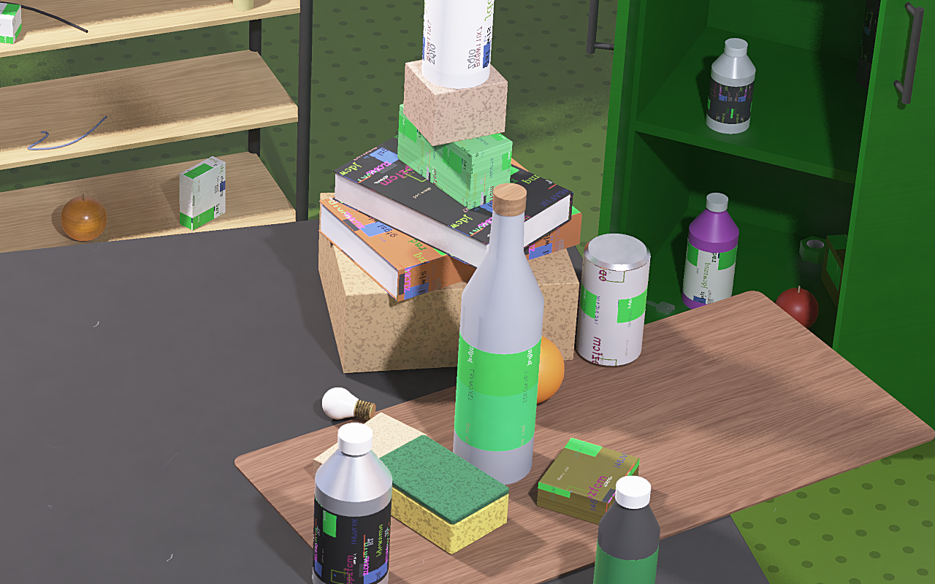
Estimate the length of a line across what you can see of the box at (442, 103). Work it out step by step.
Actual span ≈ 10.1 cm
Opposite edges: (404, 101), (505, 107)
Span in the image = √((505 − 404)² + (107 − 101)²) = 101 px
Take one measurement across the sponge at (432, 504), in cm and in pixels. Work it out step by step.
Actual span ≈ 8.4 cm
Opposite edges: (416, 531), (462, 458)
Span in the image = √((462 − 416)² + (531 − 458)²) = 86 px
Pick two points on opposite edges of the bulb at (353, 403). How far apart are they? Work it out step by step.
Actual span ≈ 5.1 cm
Opposite edges: (322, 403), (375, 404)
Span in the image = √((375 − 322)² + (404 − 403)²) = 53 px
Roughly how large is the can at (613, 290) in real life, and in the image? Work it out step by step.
Actual span ≈ 13.4 cm
Opposite edges: (606, 366), (619, 234)
Span in the image = √((619 − 606)² + (366 − 234)²) = 133 px
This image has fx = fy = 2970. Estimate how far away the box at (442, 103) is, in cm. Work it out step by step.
Distance = focal length × actual span / span in the image = 2970 × 10.1 / 101 = 297.0 cm
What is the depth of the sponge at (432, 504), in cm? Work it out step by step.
Distance = focal length × actual span / span in the image = 2970 × 8.4 / 86 = 290.1 cm
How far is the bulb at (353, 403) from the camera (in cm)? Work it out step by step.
Distance = focal length × actual span / span in the image = 2970 × 5.1 / 53 = 285.8 cm
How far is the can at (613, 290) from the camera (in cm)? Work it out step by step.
Distance = focal length × actual span / span in the image = 2970 × 13.4 / 133 = 299.2 cm
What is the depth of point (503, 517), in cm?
273.8
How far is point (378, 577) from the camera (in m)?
2.64
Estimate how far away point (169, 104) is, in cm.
424.2
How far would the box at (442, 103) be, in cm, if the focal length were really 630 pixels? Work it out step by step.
Distance = focal length × actual span / span in the image = 630 × 10.1 / 101 = 63.0 cm
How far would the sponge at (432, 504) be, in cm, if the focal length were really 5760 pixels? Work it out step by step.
Distance = focal length × actual span / span in the image = 5760 × 8.4 / 86 = 562.6 cm
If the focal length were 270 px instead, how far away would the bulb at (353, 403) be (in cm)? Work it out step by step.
Distance = focal length × actual span / span in the image = 270 × 5.1 / 53 = 26.0 cm
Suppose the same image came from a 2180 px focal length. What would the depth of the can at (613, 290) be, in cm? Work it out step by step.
Distance = focal length × actual span / span in the image = 2180 × 13.4 / 133 = 219.6 cm
